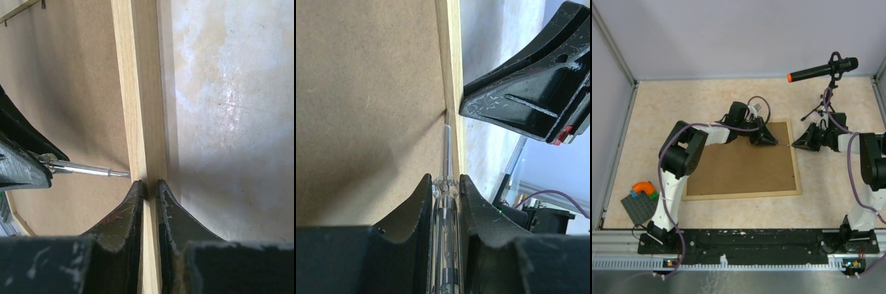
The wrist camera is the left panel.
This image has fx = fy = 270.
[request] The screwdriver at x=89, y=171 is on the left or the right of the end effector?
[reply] Left
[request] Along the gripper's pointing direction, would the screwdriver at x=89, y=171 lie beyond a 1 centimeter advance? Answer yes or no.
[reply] Yes
